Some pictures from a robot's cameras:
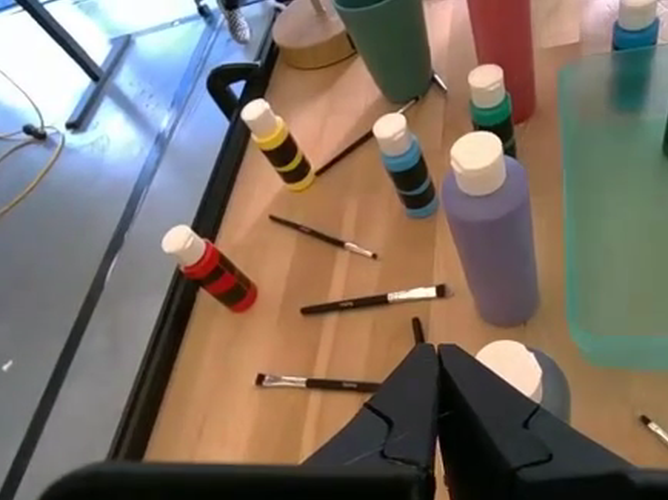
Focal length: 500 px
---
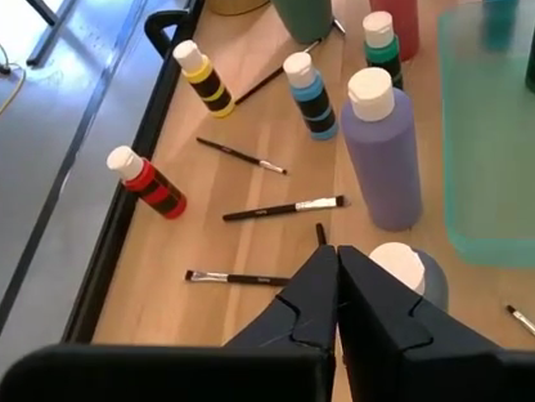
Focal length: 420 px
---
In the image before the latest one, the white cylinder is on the right.
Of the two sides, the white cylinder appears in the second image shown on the right.
